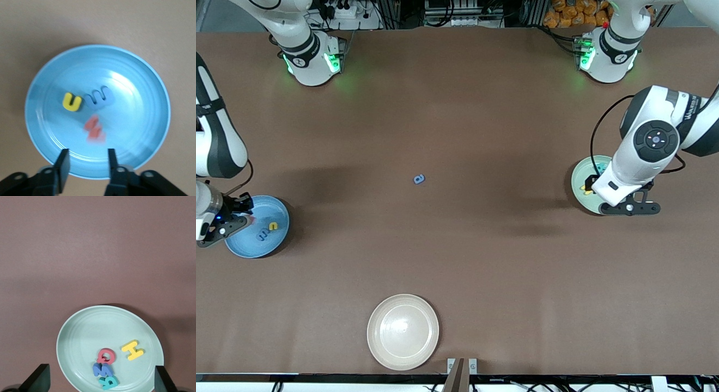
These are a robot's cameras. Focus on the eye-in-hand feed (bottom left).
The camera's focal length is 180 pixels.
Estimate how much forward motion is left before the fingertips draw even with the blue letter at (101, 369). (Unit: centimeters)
~17.0 cm

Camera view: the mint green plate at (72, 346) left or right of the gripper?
left

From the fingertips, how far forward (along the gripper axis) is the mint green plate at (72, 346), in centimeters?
~18.7 cm

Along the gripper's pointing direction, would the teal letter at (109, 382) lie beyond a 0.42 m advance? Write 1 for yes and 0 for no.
0

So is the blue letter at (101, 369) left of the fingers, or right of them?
left

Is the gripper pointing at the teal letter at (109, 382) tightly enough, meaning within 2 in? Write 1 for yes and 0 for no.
0

